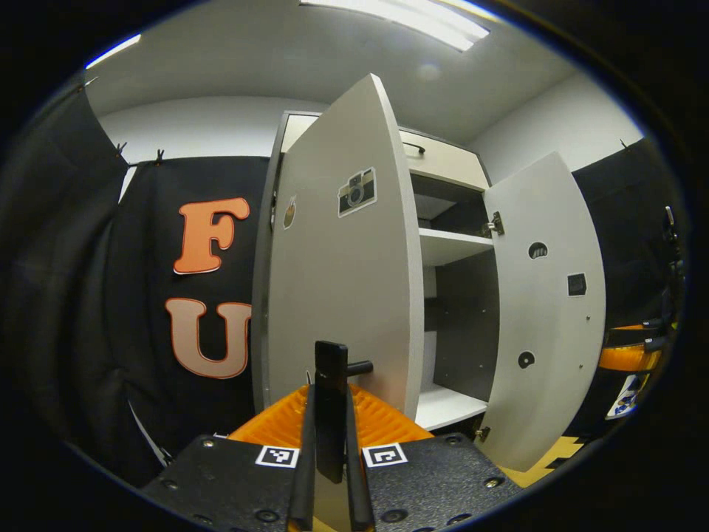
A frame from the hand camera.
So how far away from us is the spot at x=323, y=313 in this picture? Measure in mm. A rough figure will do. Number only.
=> 200
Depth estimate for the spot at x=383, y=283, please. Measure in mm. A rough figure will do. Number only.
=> 150
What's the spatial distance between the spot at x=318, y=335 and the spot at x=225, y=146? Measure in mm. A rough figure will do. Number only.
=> 1265
